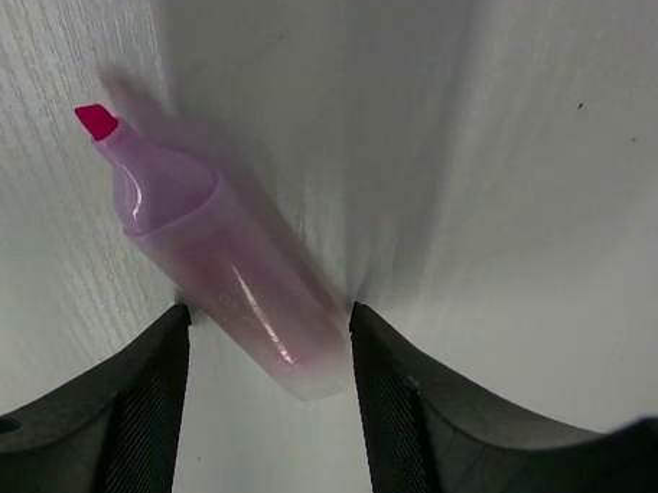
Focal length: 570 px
Prompt: Hey, which is nearer the camera, the point at (303, 444) or the point at (133, 165)?
Response: the point at (133, 165)

Prompt: How far is the point at (110, 13) from me, looking through this camera (mm)?
Response: 90 millimetres

Prompt: Judge whether the point at (52, 159) lies more than 220 millimetres away from the camera. Answer yes or no.
Response: no

